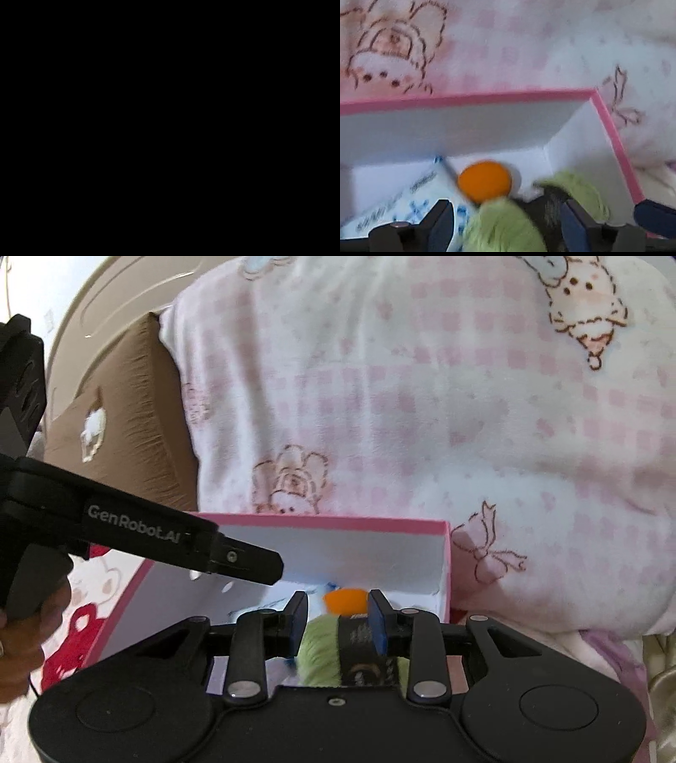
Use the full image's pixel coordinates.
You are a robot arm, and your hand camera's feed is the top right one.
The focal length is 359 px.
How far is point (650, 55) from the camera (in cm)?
31.8
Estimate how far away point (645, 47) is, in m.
0.314
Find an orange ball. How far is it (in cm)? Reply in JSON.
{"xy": [484, 182], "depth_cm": 30.1}
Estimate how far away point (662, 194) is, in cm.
40.1
